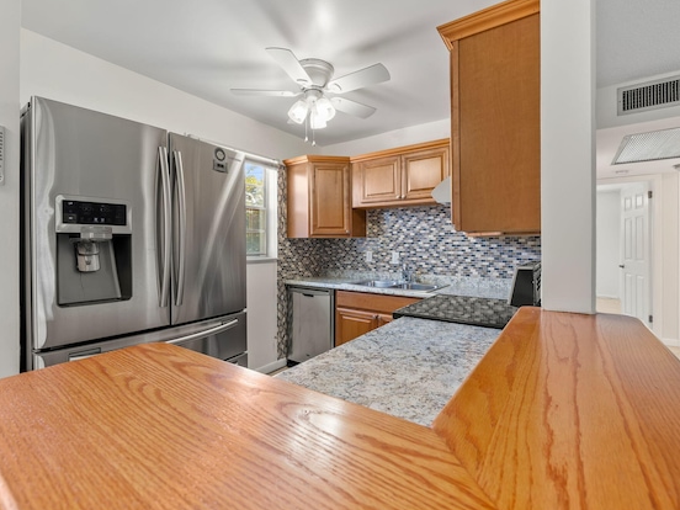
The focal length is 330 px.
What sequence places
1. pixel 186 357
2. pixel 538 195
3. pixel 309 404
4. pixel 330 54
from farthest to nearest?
pixel 330 54
pixel 538 195
pixel 186 357
pixel 309 404

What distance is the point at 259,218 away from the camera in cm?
348

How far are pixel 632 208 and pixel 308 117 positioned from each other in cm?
451

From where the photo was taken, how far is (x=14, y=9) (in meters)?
1.17

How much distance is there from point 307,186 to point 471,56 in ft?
7.60

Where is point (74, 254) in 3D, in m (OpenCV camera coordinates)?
(-1.24, 0.00, 1.57)

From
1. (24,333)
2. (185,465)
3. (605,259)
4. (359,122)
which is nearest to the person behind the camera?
(185,465)

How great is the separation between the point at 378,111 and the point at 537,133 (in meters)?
2.11

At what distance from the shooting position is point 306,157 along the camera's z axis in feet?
11.1

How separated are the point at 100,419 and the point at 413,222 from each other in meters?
3.22

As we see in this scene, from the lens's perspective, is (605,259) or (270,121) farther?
(605,259)

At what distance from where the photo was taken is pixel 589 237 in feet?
3.28

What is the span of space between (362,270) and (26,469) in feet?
11.4

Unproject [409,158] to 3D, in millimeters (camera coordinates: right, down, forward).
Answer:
(655, -907, 3087)

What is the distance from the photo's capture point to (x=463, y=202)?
52.1 inches

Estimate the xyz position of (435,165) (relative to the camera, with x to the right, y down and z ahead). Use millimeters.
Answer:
(858, -802, 2949)

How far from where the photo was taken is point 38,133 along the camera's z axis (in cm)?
142

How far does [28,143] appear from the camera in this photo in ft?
4.71

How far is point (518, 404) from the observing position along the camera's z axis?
1.53ft

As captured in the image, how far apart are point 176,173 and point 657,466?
212 cm

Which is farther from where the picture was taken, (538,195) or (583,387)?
(538,195)

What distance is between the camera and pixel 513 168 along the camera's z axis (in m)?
1.20

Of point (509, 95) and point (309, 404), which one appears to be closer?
point (309, 404)
